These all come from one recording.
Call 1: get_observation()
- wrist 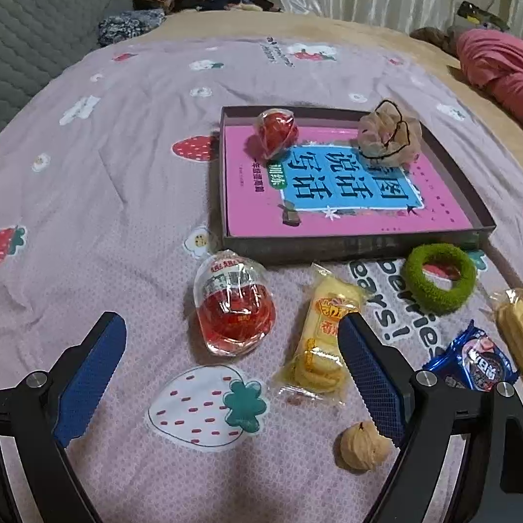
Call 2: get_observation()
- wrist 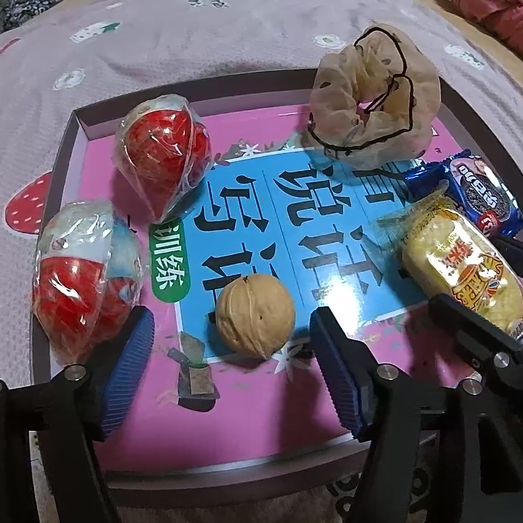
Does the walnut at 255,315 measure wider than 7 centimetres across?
No.
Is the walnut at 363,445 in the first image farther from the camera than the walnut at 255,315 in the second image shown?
Yes.
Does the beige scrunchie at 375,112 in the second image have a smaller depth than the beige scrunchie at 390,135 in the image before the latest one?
Yes.
